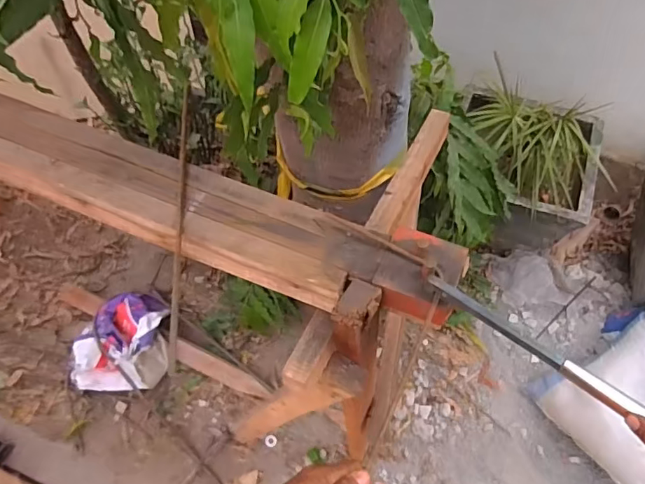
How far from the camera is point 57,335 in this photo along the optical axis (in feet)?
5.295

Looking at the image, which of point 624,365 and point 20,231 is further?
point 20,231

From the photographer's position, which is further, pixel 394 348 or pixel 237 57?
pixel 394 348

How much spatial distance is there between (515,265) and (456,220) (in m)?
0.650

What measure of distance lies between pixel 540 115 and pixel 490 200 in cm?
31.8

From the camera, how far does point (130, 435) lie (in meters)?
1.447

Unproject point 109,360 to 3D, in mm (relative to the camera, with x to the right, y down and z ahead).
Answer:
(-594, 336, 1497)

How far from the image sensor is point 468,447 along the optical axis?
4.421ft

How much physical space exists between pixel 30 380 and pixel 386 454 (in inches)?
41.83

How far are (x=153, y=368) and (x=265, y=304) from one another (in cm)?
38.5

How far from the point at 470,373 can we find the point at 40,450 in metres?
1.200

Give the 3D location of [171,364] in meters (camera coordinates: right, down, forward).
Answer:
(-0.430, 0.355, 1.508)

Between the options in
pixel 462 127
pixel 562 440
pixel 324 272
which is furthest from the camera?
pixel 562 440

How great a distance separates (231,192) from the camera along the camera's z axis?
0.728 metres

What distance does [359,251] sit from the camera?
65.1 cm

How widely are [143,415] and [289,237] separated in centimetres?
104.0

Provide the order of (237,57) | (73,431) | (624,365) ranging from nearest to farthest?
(237,57), (624,365), (73,431)

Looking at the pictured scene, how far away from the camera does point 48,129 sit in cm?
77.0

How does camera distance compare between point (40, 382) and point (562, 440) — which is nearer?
point (562, 440)

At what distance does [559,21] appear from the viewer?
1.577 m

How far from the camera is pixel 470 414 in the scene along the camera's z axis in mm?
1380

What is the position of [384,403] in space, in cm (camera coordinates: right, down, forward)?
(12.0, 30.9, 95.1)

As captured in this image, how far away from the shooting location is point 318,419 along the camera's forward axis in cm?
142.3
